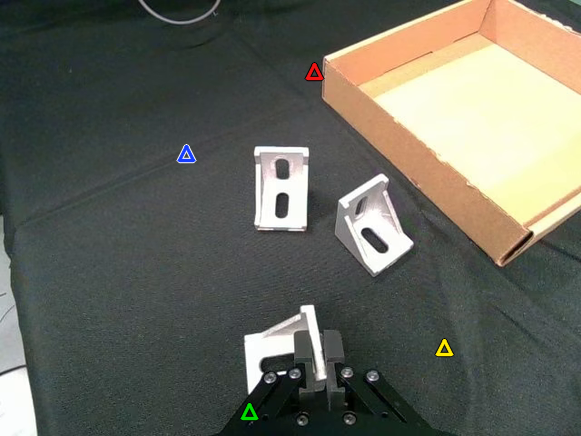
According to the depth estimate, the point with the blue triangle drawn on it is 288 millimetres from the camera.
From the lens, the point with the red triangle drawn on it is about 342 millimetres away.
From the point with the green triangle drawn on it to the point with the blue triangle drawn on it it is 219 millimetres.
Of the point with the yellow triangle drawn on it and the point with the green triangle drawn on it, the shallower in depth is the point with the green triangle drawn on it.
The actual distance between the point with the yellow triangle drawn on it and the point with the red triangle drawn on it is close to 264 millimetres.
